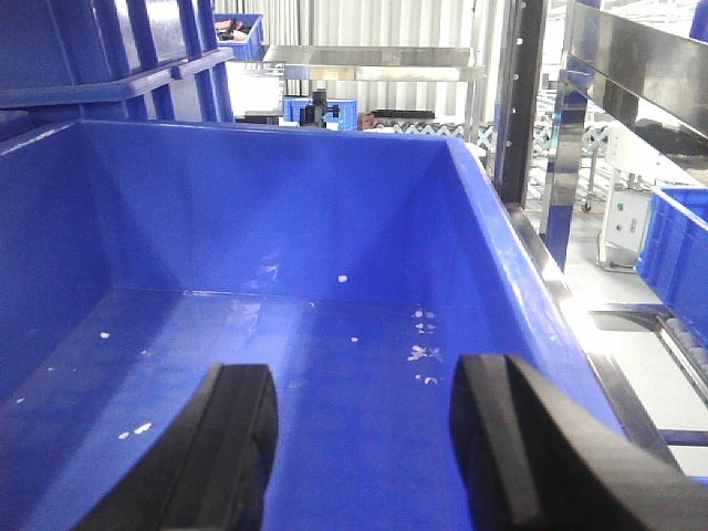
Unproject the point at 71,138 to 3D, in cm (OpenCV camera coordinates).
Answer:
(-24.1, -9.3, 47.6)

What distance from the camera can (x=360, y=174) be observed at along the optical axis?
49.1 cm

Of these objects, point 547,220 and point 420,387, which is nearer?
point 420,387

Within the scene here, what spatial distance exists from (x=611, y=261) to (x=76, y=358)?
266.2 cm

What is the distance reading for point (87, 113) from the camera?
515 mm

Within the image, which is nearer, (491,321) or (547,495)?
(547,495)

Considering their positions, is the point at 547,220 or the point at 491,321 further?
the point at 547,220

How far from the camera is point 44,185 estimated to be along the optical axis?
0.440 m

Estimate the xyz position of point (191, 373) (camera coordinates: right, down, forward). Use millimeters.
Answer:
(-126, 99, 433)

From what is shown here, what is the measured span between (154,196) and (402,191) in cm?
22.9

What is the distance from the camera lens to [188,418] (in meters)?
0.092

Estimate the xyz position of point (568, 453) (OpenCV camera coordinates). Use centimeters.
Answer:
(3.0, 2.9, 7.7)

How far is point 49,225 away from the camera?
1.466 ft

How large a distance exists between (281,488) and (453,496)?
10.5cm

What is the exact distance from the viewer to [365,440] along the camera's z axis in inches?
14.72

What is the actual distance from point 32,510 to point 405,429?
9.14 inches

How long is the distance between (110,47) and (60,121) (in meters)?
0.084

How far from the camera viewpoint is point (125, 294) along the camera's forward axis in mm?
537

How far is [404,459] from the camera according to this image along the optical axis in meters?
0.360

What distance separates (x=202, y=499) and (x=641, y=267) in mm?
1047

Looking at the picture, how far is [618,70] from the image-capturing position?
644 mm

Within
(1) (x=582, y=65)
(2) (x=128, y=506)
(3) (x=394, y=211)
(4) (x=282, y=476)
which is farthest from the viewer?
(1) (x=582, y=65)

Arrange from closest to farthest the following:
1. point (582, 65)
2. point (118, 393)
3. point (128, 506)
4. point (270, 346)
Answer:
point (128, 506) < point (118, 393) < point (270, 346) < point (582, 65)
